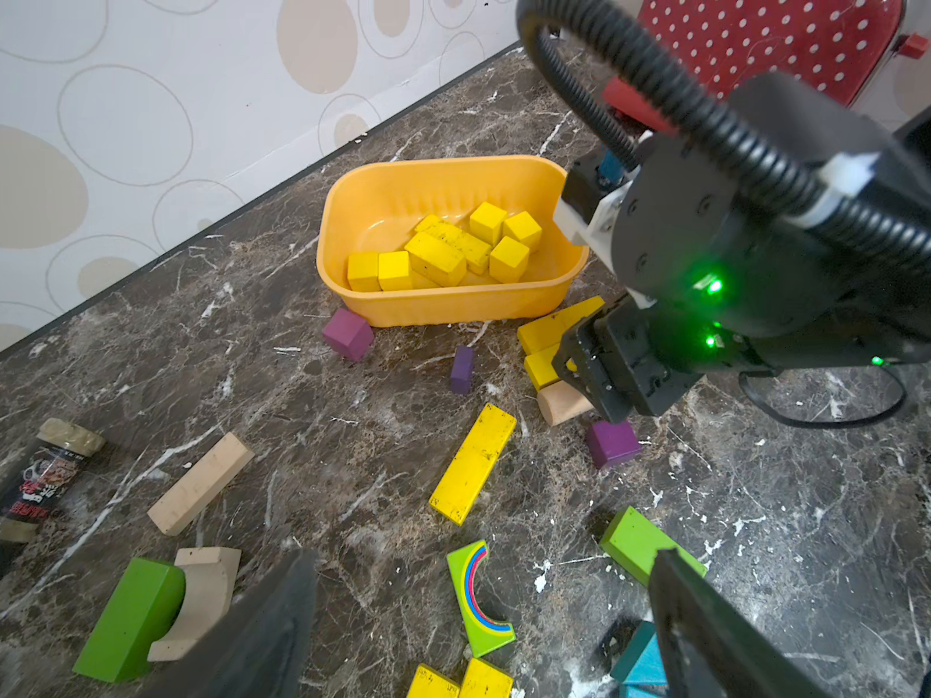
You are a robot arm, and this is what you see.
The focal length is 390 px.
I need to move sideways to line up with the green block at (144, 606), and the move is 22 centimeters to the left.
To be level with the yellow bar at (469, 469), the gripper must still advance 17 centimeters.
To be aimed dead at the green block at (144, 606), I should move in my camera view down.
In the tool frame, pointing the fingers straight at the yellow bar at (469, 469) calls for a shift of 1 centimeter to the left and 13 centimeters down.
